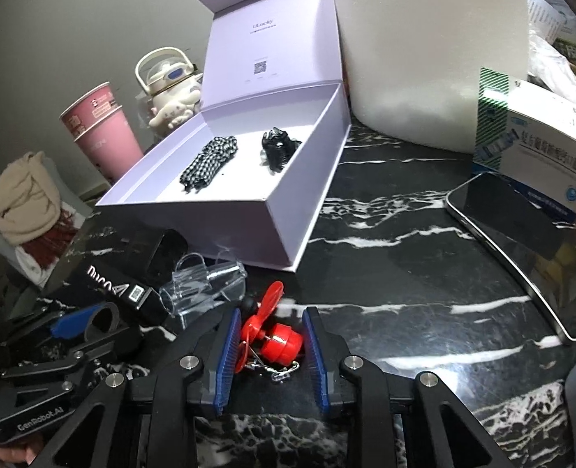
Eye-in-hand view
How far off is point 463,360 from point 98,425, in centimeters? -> approximately 15.3 centimeters
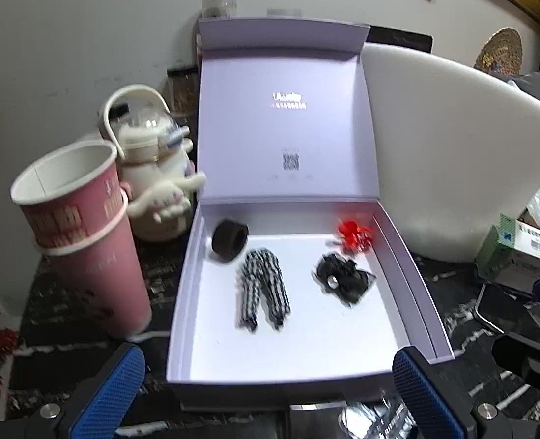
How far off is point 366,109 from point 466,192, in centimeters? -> approximately 16.8 centimeters
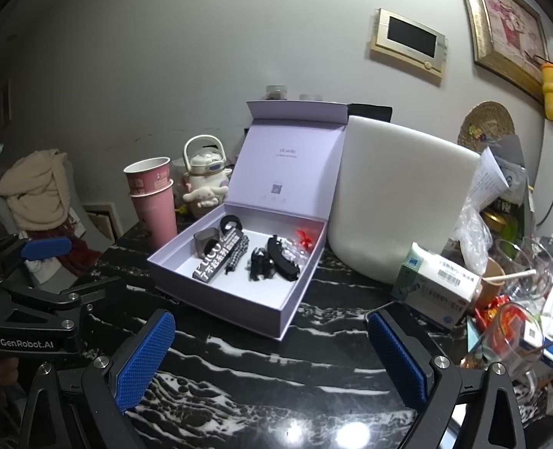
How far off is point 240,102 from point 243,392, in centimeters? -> approximately 70.5 centimeters
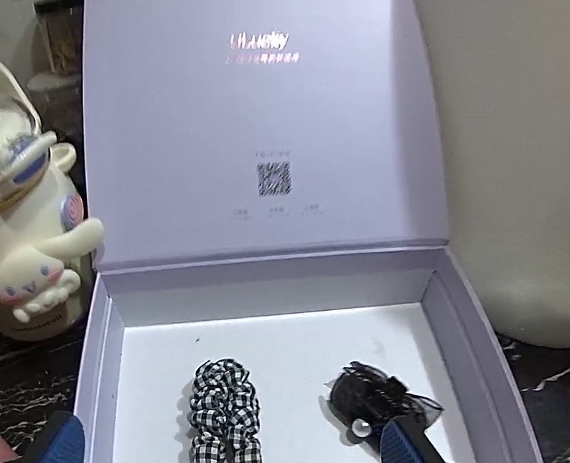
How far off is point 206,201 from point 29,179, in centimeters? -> approximately 10.2 centimeters
